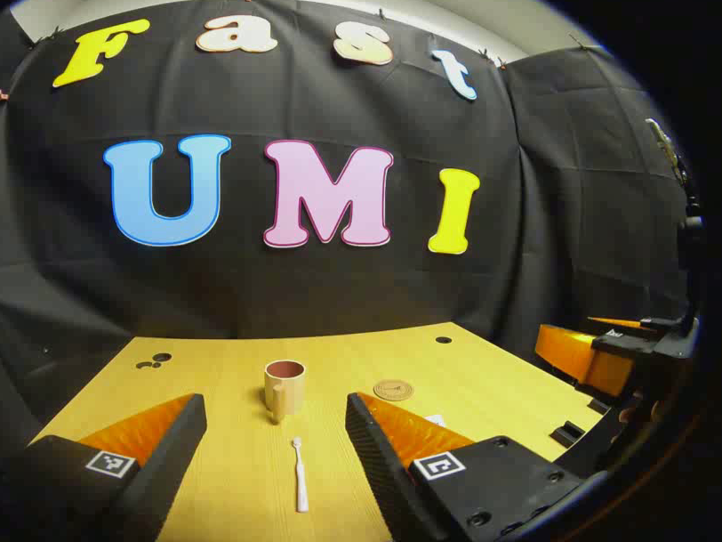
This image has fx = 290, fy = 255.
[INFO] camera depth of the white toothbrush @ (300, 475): 30.6 centimeters
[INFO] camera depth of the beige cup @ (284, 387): 42.3 centimeters
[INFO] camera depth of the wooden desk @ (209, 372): 55.2 centimeters
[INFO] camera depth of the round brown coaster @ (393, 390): 58.7 centimeters
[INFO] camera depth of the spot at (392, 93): 69.2 centimeters
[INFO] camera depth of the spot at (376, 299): 87.2 centimeters
